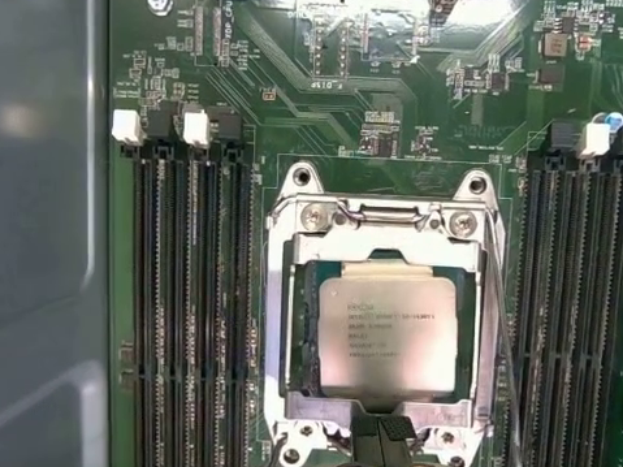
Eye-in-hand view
Looking through the camera, the spot at pixel (x=532, y=440) is about 17 centimetres away.
Of the spot at pixel (x=37, y=215) and the spot at pixel (x=202, y=199), the camera is closer to the spot at pixel (x=37, y=215).
The picture puts the spot at pixel (x=293, y=14) at a depth of 16 centimetres.
The z-distance from the camera to the spot at pixel (x=167, y=143) is 16 centimetres.
Measured point to point, the spot at pixel (x=202, y=199) and the spot at pixel (x=59, y=189) are 4 centimetres apart.
The spot at pixel (x=567, y=328) is at a depth of 16 centimetres.
Taking depth into account, the spot at pixel (x=167, y=143) and the spot at pixel (x=567, y=328) are 14 centimetres apart.
The distance from the spot at pixel (x=293, y=14) to the spot at pixel (x=532, y=440) is 16 centimetres.
